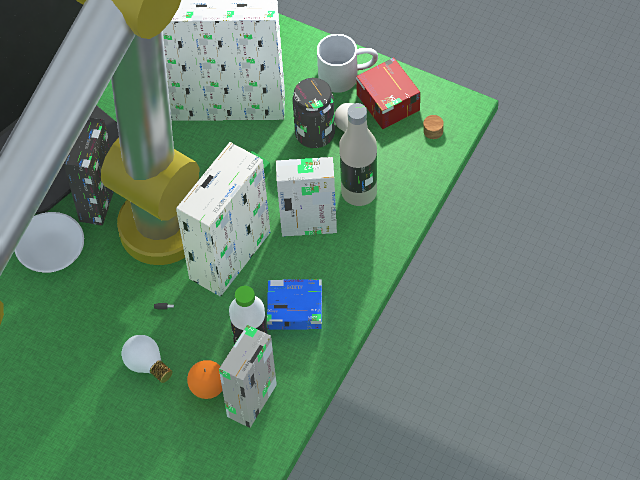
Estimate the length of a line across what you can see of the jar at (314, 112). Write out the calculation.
Real size ≈ 6.6 cm
Edge pixels: (293, 113), (333, 112)
Size in pixels = sqrt((333 - 293)^2 + (113 - 112)^2) = 40 px
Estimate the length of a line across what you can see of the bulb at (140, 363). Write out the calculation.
Real size ≈ 5.3 cm
Edge pixels: (130, 369), (159, 353)
Size in pixels = sqrt((159 - 130)^2 + (369 - 353)^2) = 33 px
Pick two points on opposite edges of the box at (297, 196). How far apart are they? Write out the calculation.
Real size ≈ 8.9 cm
Edge pixels: (278, 198), (334, 194)
Size in pixels = sqrt((334 - 278)^2 + (198 - 194)^2) = 56 px
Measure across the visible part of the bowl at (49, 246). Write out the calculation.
Real size ≈ 10.6 cm
Edge pixels: (37, 270), (67, 215)
Size in pixels = sqrt((67 - 37)^2 + (270 - 215)^2) = 63 px
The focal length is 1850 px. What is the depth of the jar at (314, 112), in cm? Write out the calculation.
Depth = focal length * real size / size in pixels = 1850 * 6.6 / 40 = 305.2 cm
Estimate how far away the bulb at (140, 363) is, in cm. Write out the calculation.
Depth = focal length * real size / size in pixels = 1850 * 5.3 / 33 = 297.1 cm
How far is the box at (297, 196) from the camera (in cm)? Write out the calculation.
Depth = focal length * real size / size in pixels = 1850 * 8.9 / 56 = 294.0 cm
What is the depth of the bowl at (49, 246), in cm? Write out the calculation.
Depth = focal length * real size / size in pixels = 1850 * 10.6 / 63 = 311.3 cm
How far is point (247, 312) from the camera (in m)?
2.824
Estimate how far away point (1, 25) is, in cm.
281.3
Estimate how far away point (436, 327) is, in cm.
399.3
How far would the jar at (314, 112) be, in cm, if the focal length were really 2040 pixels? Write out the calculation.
Depth = focal length * real size / size in pixels = 2040 * 6.6 / 40 = 336.6 cm
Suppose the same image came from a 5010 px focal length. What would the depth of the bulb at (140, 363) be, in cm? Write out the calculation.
Depth = focal length * real size / size in pixels = 5010 * 5.3 / 33 = 804.6 cm
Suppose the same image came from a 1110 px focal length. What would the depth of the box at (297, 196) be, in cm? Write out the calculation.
Depth = focal length * real size / size in pixels = 1110 * 8.9 / 56 = 176.4 cm
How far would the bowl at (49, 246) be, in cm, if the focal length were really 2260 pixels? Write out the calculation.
Depth = focal length * real size / size in pixels = 2260 * 10.6 / 63 = 380.3 cm
